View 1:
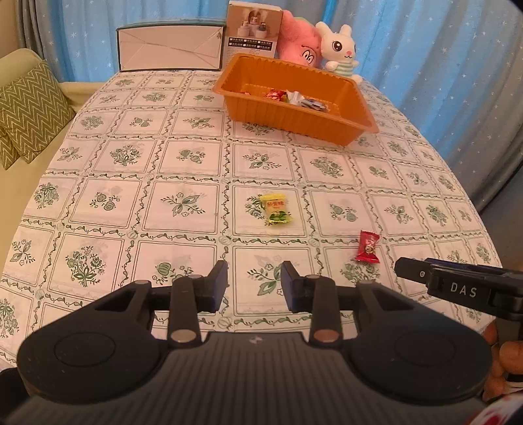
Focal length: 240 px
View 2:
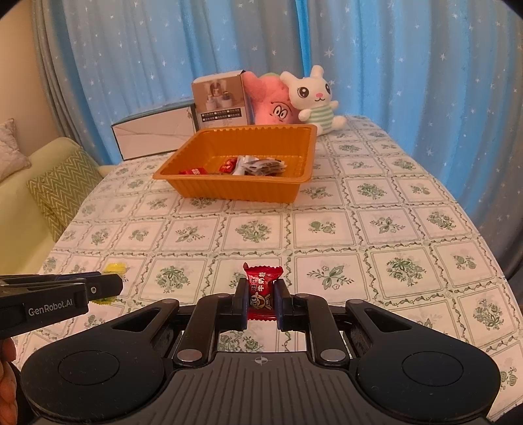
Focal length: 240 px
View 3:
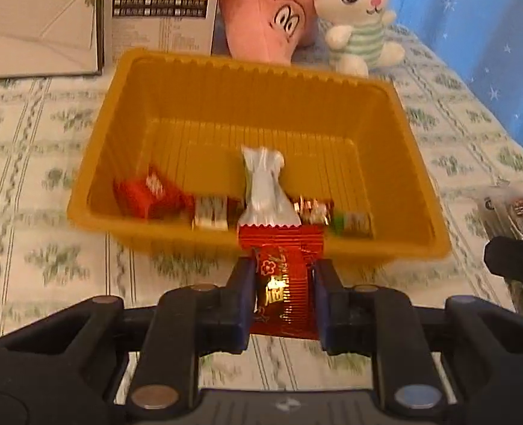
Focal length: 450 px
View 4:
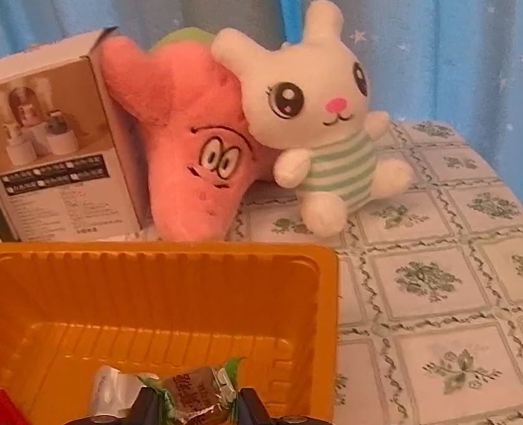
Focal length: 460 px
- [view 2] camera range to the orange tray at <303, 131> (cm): 47.4
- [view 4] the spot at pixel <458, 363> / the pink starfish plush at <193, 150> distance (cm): 27.6
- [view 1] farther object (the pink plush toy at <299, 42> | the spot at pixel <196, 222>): pink plush toy at <299, 42>
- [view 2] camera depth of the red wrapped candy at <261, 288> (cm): 13.4
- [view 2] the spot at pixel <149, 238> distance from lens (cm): 37.6
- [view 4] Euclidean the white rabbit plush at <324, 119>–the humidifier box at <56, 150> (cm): 23.5
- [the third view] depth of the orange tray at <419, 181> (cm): 35.6
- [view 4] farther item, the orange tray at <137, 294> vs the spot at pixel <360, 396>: orange tray at <137, 294>
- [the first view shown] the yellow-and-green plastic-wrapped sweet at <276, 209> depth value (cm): 28.0
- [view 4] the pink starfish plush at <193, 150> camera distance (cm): 40.7
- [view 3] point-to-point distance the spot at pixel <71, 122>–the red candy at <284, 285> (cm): 36.4
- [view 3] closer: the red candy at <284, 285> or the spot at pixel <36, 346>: spot at pixel <36, 346>
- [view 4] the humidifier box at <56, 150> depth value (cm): 39.1
